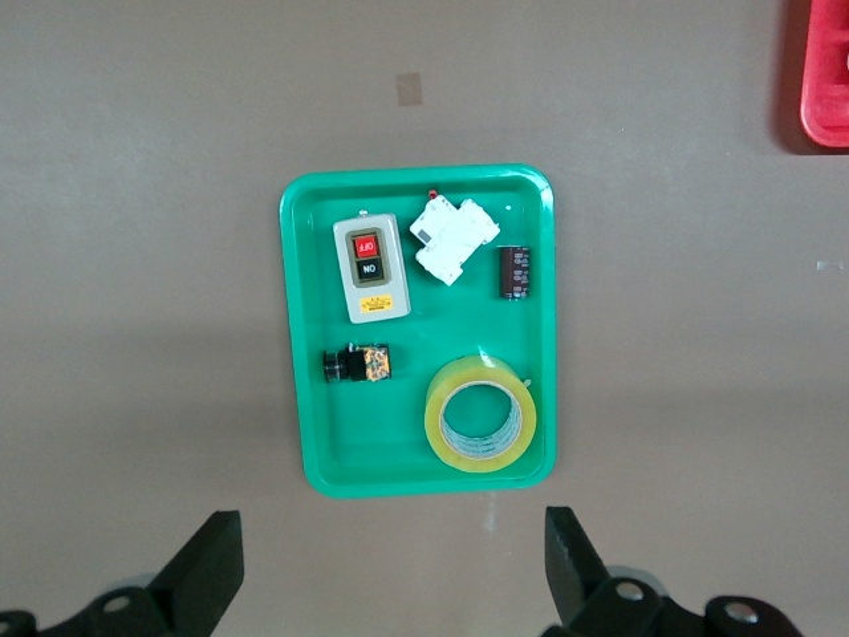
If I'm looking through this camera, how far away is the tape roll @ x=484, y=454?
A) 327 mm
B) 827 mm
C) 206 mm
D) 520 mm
D)

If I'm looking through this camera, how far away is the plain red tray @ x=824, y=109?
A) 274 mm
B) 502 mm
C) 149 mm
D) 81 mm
B)

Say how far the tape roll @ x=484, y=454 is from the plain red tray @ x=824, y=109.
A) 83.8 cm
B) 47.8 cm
B)

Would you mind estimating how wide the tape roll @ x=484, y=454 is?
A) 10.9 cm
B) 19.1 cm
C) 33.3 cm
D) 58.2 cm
A)

